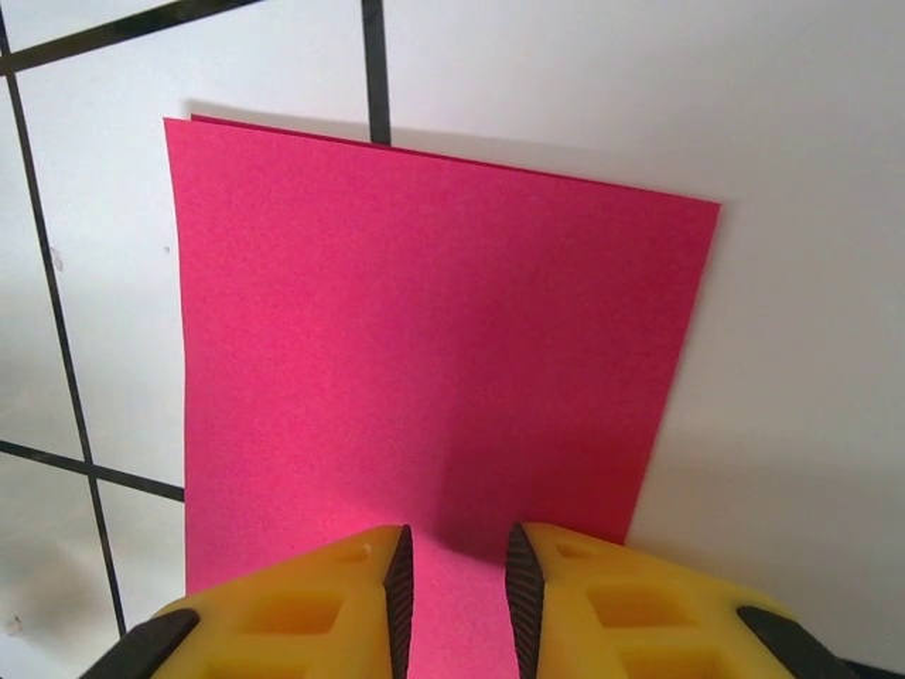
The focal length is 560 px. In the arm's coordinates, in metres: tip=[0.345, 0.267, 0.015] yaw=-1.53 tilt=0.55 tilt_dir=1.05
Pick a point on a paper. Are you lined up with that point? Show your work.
Paper: at (426, 341)
Where the gripper would land: (475, 540)
Gap right in the image ≈ -0.008 m
Gap up in the image ≈ 0.034 m
Image right, in the arm's axes = (cos(yaw), sin(yaw)) = (cos(-1.53), sin(-1.53)) = (0.041, -0.999)
Image up, in the arm's axes = (-sin(yaw), cos(yaw)) = (0.999, 0.041)
Move = gap right * image right + gap up * image up = -0.008 * (0.041, -0.999) + 0.034 * (0.999, 0.041) = (0.034, 0.009) m
New position = tip + move = (0.345, 0.267) + (0.034, 0.009) = (0.379, 0.276) m
Length of the move = sqrt(0.034^2 + 0.009^2) = 0.035 m
Lined up (within 0.02 m)? 0.035 >= 0.02, so no
